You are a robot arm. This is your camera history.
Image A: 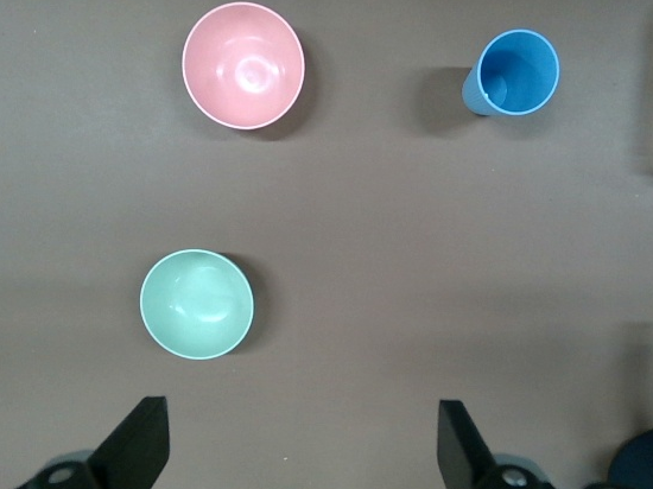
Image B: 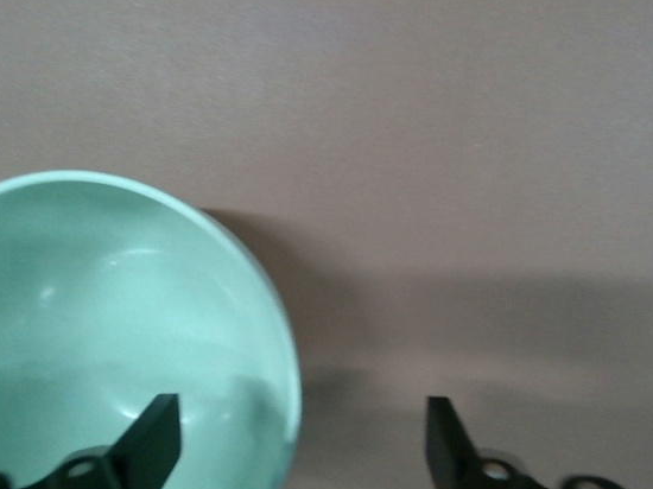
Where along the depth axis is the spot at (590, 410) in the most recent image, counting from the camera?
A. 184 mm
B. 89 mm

A. 184 mm

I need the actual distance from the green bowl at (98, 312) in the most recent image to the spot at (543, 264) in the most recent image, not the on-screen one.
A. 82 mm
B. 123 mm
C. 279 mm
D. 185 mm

D. 185 mm

